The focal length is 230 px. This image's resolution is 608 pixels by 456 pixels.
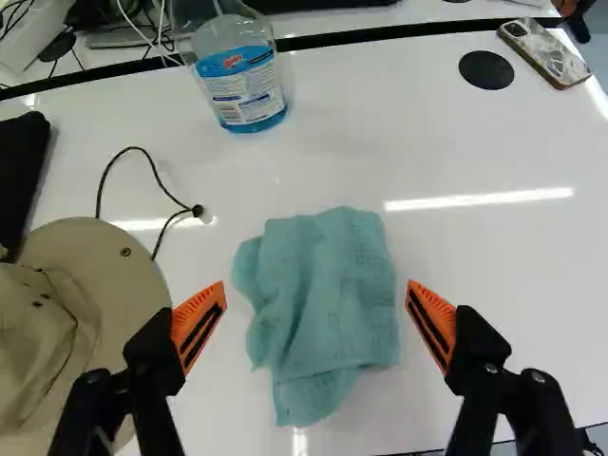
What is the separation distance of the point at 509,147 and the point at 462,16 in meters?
0.29

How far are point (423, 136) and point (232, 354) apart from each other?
1.304 ft

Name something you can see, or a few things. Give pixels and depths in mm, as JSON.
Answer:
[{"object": "beige hat", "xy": [90, 289], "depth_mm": 286}, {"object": "crumpled towel", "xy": [328, 308], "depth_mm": 230}, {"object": "phone", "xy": [543, 51], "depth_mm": 366}]

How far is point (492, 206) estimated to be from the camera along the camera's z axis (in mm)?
303

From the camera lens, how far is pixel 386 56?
1.294 ft

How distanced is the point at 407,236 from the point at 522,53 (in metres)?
0.40

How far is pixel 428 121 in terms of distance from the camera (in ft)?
1.15

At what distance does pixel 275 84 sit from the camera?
1.004 ft

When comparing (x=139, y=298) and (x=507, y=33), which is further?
(x=507, y=33)

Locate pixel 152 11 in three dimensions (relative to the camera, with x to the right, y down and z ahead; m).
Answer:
(-0.292, -0.411, 0.398)

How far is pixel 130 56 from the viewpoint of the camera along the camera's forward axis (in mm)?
422

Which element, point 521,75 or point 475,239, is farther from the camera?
point 521,75

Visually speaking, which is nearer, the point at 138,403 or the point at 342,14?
the point at 138,403

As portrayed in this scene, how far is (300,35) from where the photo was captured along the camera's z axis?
416 mm

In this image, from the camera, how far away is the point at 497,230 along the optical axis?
0.29m

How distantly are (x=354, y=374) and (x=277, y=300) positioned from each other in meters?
0.10

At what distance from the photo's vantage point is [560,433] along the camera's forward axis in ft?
0.25

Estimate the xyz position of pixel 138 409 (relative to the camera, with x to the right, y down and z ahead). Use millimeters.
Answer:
(-69, 69, 88)
